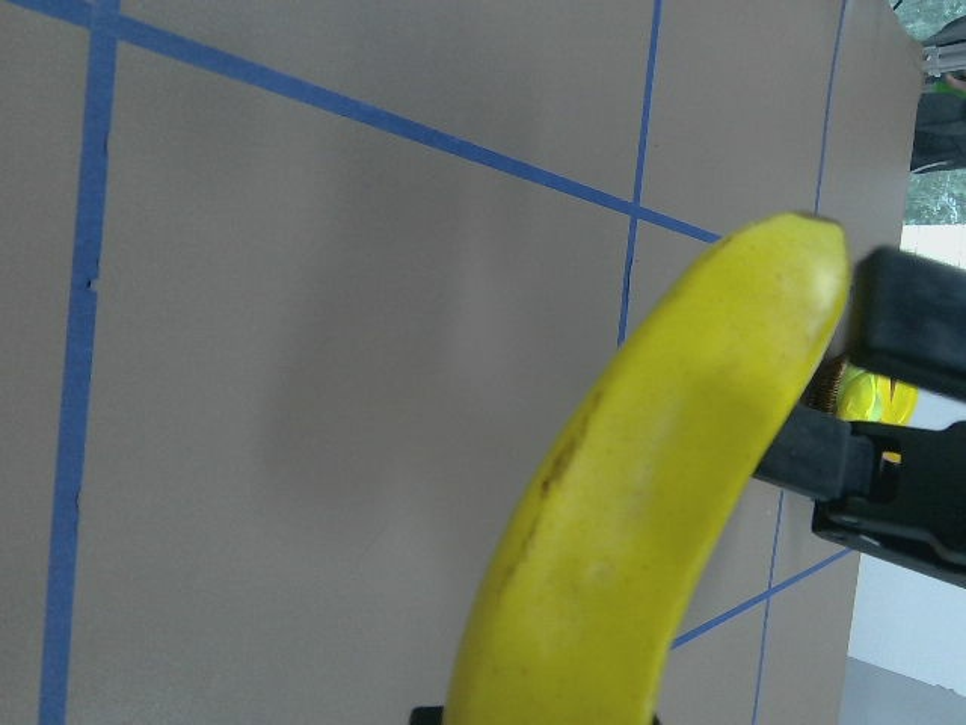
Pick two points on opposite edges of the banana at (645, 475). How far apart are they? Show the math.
Actual size ≈ 3.2 cm
Edges: (560, 435), (728, 515)
Size in the image = sqrt((728 - 560)^2 + (515 - 435)^2) = 186 px
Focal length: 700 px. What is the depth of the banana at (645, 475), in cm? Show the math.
Depth = focal length * actual size / size in the image = 700 * 3.2 / 186 = 12.0 cm
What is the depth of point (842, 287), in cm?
14.7
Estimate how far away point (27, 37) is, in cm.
25.5
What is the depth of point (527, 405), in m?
0.488
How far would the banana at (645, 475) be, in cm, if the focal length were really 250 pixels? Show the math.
Depth = focal length * actual size / size in the image = 250 * 3.2 / 186 = 4.3 cm
